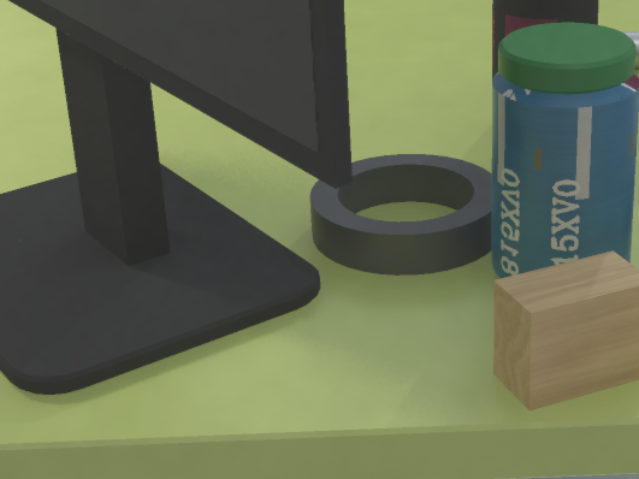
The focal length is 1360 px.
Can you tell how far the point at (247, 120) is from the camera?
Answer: ~537mm
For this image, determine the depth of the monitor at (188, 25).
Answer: ~556mm
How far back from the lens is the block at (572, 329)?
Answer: ~591mm
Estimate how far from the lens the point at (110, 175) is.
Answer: ~708mm
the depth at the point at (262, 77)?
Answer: ~514mm
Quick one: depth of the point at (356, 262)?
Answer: ~726mm
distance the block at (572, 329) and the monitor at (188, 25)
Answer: ~209mm
